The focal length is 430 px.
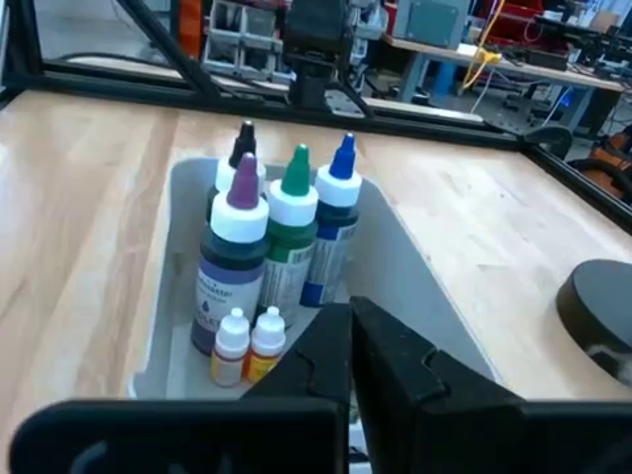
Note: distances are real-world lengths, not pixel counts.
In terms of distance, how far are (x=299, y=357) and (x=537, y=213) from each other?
0.513m

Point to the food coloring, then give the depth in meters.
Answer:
(281, 244), 0.229 meters

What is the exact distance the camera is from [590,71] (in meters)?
2.673

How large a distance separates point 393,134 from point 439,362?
0.599 m

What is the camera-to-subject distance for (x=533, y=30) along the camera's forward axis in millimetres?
3588

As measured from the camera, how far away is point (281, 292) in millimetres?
247

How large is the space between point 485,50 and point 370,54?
1.870ft

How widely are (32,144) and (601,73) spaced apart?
3.266 m

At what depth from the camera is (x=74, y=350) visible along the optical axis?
23.1 cm

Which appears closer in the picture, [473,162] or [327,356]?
[327,356]

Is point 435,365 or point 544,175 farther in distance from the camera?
point 544,175

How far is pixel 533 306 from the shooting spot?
35.4cm

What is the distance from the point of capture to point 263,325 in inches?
8.57

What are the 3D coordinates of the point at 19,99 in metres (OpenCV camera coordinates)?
(-0.343, -0.159, 0.482)

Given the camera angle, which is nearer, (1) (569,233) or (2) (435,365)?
(2) (435,365)

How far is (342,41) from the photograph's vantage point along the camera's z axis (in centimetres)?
54.8

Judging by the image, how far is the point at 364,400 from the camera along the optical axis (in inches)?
3.50

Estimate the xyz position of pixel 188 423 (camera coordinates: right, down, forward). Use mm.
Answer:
(-11, 16, 36)
